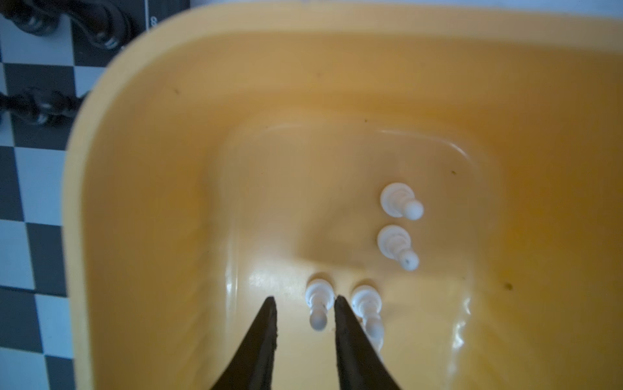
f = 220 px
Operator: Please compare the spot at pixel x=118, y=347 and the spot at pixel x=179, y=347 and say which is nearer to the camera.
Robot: spot at pixel x=118, y=347
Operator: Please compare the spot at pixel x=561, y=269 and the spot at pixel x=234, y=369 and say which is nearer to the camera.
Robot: spot at pixel x=234, y=369
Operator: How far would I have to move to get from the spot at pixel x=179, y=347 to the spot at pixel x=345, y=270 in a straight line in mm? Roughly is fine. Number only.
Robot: 86
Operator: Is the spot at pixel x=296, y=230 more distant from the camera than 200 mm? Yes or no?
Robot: no
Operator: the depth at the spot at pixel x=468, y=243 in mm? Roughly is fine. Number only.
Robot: 109
